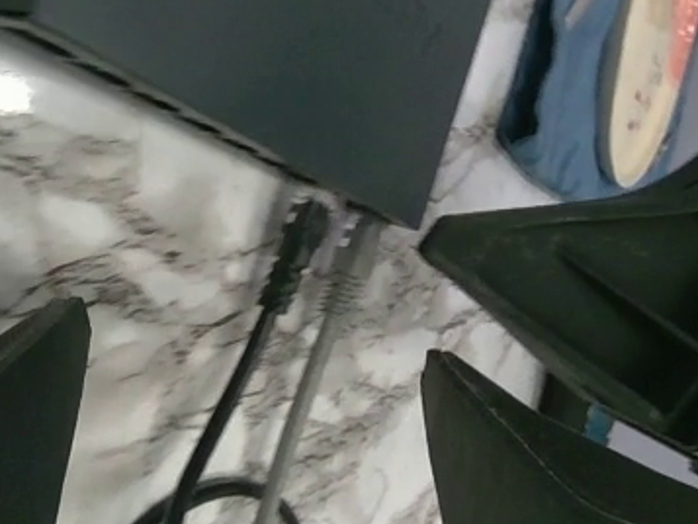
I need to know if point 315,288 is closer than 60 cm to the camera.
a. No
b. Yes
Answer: b.
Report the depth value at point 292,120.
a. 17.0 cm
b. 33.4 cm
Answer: a.
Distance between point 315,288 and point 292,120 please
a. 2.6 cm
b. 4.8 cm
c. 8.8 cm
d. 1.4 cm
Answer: c.
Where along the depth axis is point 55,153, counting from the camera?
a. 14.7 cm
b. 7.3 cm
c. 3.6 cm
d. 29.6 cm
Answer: a.
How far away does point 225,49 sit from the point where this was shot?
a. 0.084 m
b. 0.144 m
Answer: b.
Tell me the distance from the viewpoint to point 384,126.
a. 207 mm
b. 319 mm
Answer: a.
